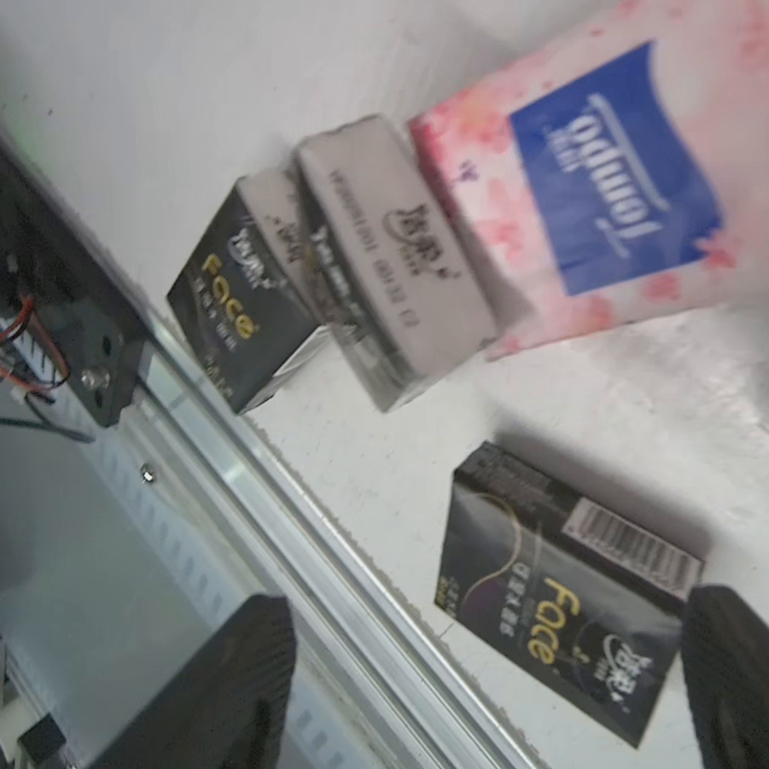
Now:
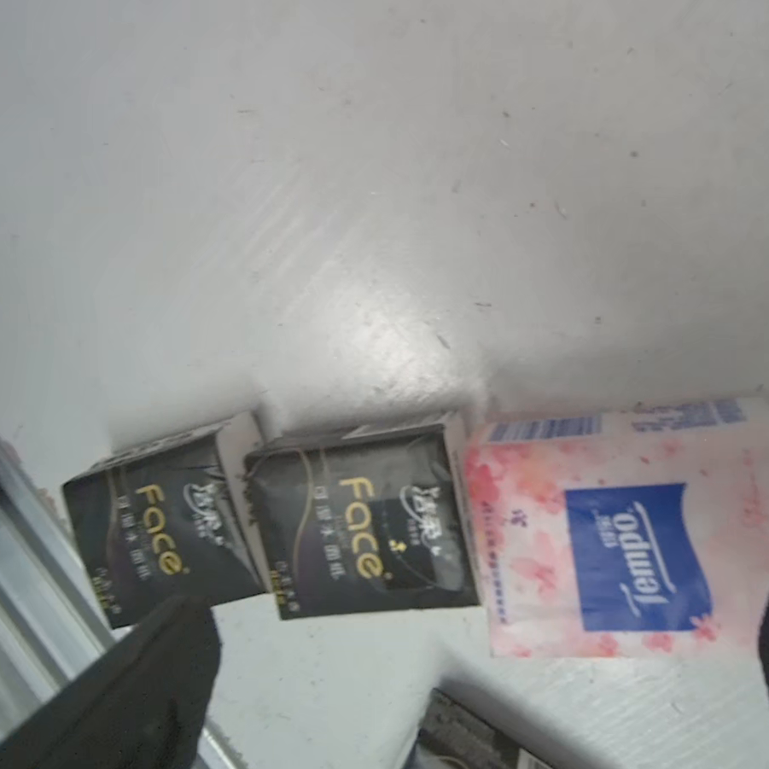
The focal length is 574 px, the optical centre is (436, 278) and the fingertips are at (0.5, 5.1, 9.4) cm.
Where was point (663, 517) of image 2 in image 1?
[631, 102]
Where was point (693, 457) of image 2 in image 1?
out of view
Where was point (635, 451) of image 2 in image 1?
[584, 27]
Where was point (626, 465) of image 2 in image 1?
[574, 51]
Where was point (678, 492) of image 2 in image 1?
[644, 58]
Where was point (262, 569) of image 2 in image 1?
[308, 299]
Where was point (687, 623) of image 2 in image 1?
[691, 250]
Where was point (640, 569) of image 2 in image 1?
[616, 190]
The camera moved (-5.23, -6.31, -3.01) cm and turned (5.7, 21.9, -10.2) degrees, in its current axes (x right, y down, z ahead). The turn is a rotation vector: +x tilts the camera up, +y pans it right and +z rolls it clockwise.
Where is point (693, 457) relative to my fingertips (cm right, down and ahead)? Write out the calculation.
Match in image 1: out of view, so can't triangulate
Depth ≈ 12.9 cm
Right of the camera ≈ 5.7 cm
Down from the camera ≈ 3.7 cm
From the fingertips = (right, down, depth) − fingertips = (5.7, 3.7, 12.9) − (0.5, 5.1, 9.4) = (5.2, -1.4, 3.5) cm
Between the fingers? no
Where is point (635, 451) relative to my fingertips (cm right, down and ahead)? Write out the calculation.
Match in image 1: (584, 27)
Lens distortion: small
With the camera's turn undone = (584, 27) rotated by (-5.7, -21.9, 10.2) degrees = (395, 109)
Parallax in y = 109 − 451 = -342 px
Pixels from centre = 109 − 278 = -169 px
Depth = (focal length × move down − pixels from centre × move ahead) ÷ parallax = (574 × (-6.31) − (-169) × (-3.01)) ÷ (-342) = (-3621.94 − 508.69) ÷ (-342) = -4130.63 ÷ (-342) = 12.1 cm
Right of the camera ≈ 4.2 cm
Down from the camera ≈ 3.4 cm
From the fingertips = (right, down, depth) − fingertips = (4.2, 3.4, 12.1) − (0.5, 5.1, 9.4) = (3.7, -1.7, 2.7) cm
Between the fingers? no
